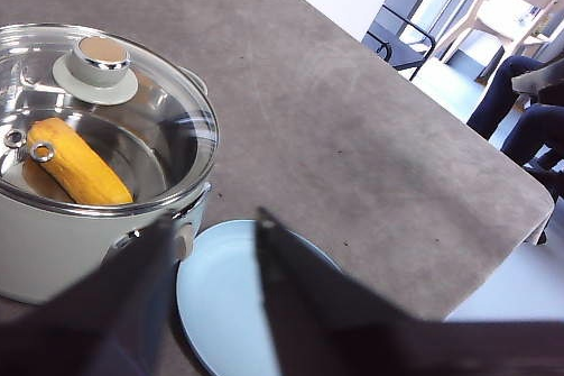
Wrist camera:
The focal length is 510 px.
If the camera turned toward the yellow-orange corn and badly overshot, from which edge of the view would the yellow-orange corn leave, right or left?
right
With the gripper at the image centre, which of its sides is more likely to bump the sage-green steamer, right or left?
left
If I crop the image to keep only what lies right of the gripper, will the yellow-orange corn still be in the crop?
no
